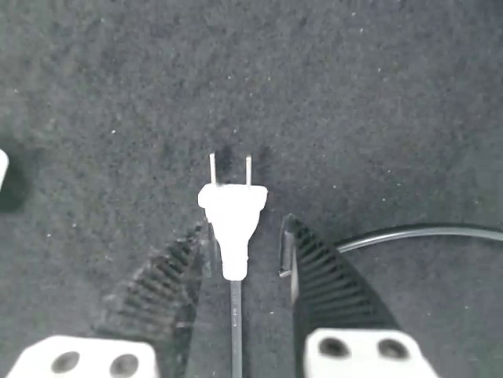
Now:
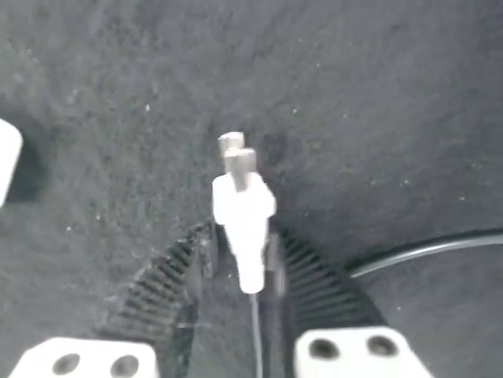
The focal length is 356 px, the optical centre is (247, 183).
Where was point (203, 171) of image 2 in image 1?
[163, 183]
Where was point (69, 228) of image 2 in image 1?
[50, 235]
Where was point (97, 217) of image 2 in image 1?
[74, 225]
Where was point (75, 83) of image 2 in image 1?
[52, 115]
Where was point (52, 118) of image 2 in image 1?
[34, 143]
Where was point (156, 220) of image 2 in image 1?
[124, 227]
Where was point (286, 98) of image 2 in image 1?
[227, 123]
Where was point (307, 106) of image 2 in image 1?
[244, 130]
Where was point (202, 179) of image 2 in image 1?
[163, 190]
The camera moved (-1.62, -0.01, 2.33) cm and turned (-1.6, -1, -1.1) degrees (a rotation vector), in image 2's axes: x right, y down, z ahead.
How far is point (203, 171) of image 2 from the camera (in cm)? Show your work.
In image 1: (163, 183)
Lens distortion: small
With the camera's turn undone = (163, 183) rotated by (1.6, 1, 1.1) degrees = (170, 172)
Parallax in x = 170 - 203 = -33 px
Pixels from centre = 170 - 247 = -77 px
Depth = (focal length * move right - pixels from centre * move ahead) / parallax = (356 * (-1.62) - (-77) * 2.33) / (-33) = (-576.72 - (-179.41)) / (-33) = -397.31 / (-33) = 12.0 cm
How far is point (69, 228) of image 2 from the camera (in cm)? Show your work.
In image 1: (50, 235)
Lens distortion: small
With the camera's turn undone = (50, 235) rotated by (1.6, 1, 1.1) degrees = (58, 221)
Parallax in x = 58 - 69 = -11 px
Pixels from centre = 58 - 247 = -189 px
Depth = (focal length * move right - pixels from centre * move ahead) / parallax = (356 * (-1.62) - (-189) * 2.33) / (-11) = (-576.72 - (-440.37)) / (-11) = -136.35 / (-11) = 12.4 cm
